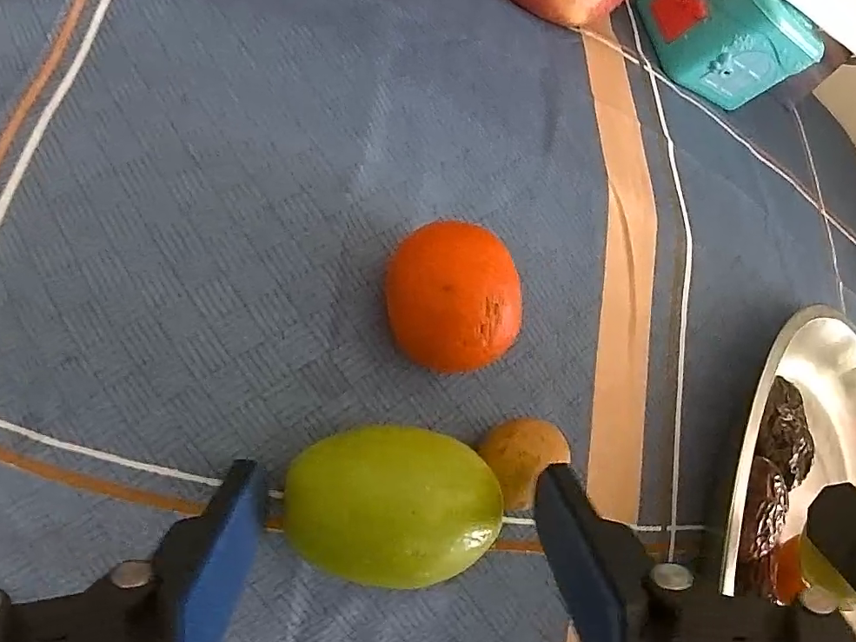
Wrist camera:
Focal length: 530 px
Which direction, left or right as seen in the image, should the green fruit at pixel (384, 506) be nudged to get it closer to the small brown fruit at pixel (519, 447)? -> right
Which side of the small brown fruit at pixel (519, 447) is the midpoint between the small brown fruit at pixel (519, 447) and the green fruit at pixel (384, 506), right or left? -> left
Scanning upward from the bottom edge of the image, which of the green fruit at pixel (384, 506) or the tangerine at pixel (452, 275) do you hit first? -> the green fruit
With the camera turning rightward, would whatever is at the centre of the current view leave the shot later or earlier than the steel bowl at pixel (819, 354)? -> earlier
